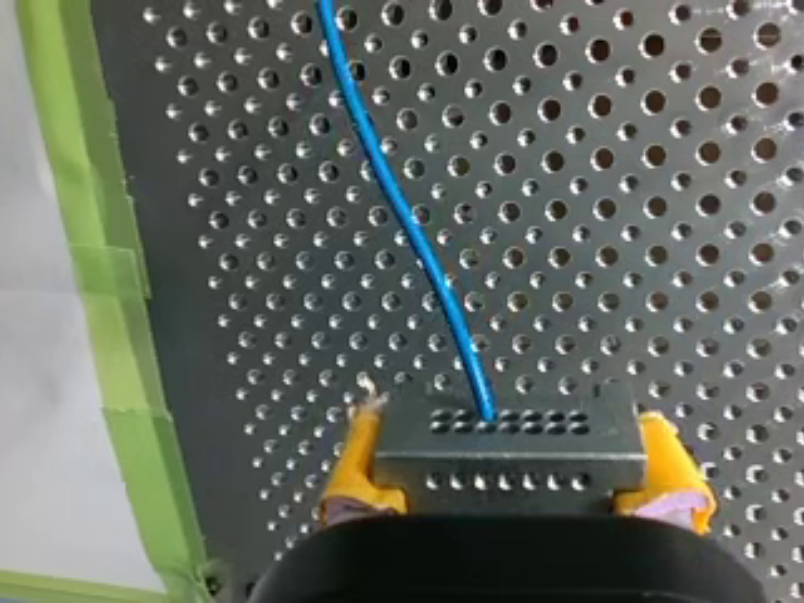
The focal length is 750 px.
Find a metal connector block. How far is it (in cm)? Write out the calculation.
Location: (543, 461)
Edge pixels: (378, 448), (641, 448)
Size in pixels = 641 - 378 = 263 px
True size ≈ 3.9 cm
Distance = focal length · true size / size in pixels = 750 · 3.9 / 263 = 11.1 cm
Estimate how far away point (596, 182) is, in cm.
30.4
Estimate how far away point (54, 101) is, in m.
0.354
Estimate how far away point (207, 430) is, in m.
0.405
